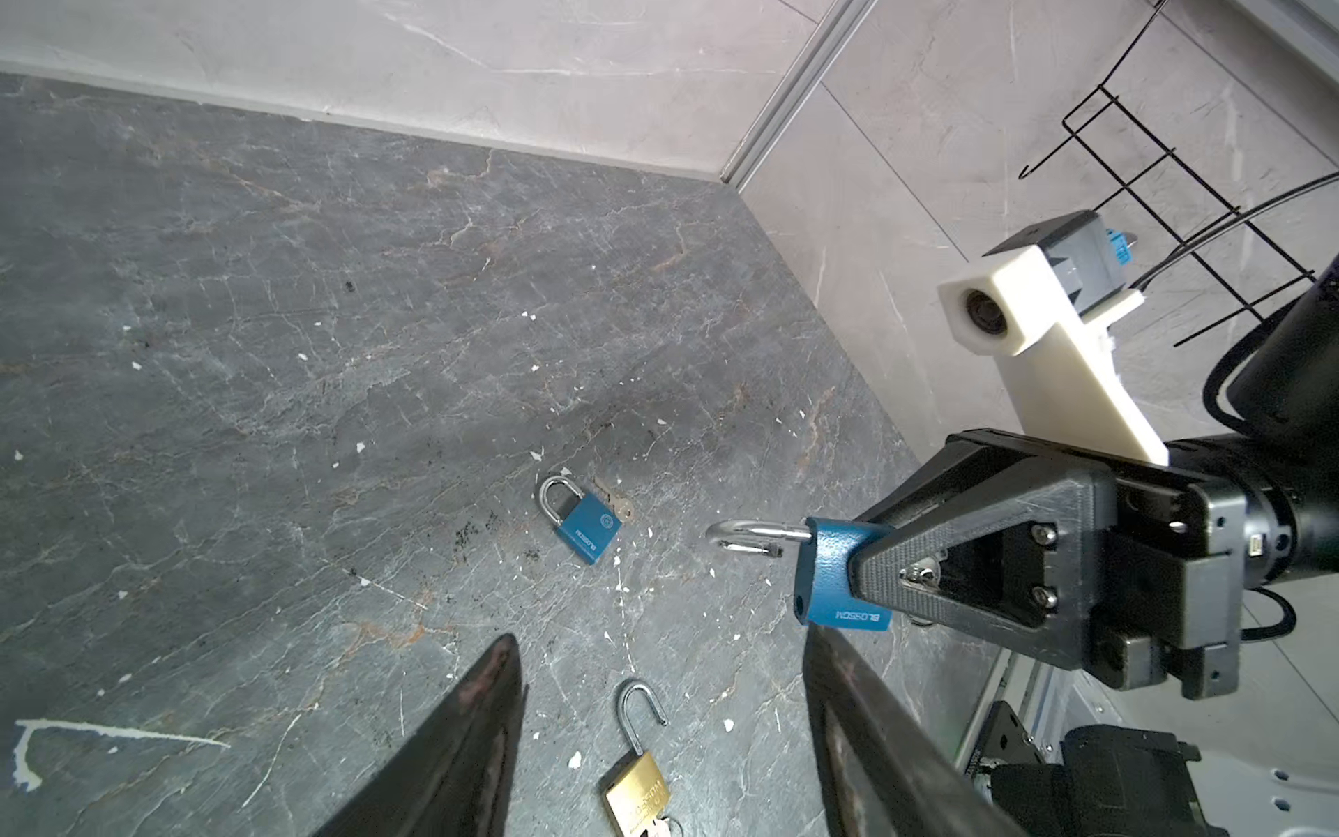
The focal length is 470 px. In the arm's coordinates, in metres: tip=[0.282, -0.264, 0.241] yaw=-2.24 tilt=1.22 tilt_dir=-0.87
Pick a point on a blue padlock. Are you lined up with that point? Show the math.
Blue padlock: pixel (588, 527)
Where the gripper would land if lowered vertically: (455, 766)
Gap right in the image ≈ 0.052 m
Gap up in the image ≈ 0.128 m
Image right, in the arm's axes = (cos(yaw), sin(yaw)) = (cos(-2.24), sin(-2.24)) = (-0.620, -0.784)
Image up, in the arm's axes = (-sin(yaw), cos(yaw)) = (0.784, -0.620)
Move = gap right × image right + gap up × image up = 0.052 × (-0.620, -0.784) + 0.128 × (0.784, -0.620) = (0.068, -0.120) m
Goal = tip + move = (0.282, -0.264) + (0.068, -0.120) = (0.350, -0.384) m
Distance to move = √(0.068² + (-0.120)²) = 0.138 m
Lined up (within 0.02 m)? 0.138 ≥ 0.02, so no
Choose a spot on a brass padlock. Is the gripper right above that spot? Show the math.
Brass padlock: pixel (639, 792)
Where the gripper would land if lowered vertically: (455, 766)
Gap right in the image ≈ 0.104 m
Gap up in the image ≈ -0.009 m
Image right, in the arm's axes = (cos(yaw), sin(yaw)) = (cos(-2.24), sin(-2.24)) = (-0.620, -0.784)
Image up, in the arm's axes = (-sin(yaw), cos(yaw)) = (0.784, -0.620)
Move = gap right × image right + gap up × image up = 0.104 × (-0.620, -0.784) + (-0.009) × (0.784, -0.620) = (-0.072, -0.076) m
Goal = tip + move = (0.282, -0.264) + (-0.072, -0.076) = (0.210, -0.340) m
Distance to move = √((-0.072)² + (-0.076)²) = 0.105 m
Lined up (within 0.02 m)? 0.105 ≥ 0.02, so no
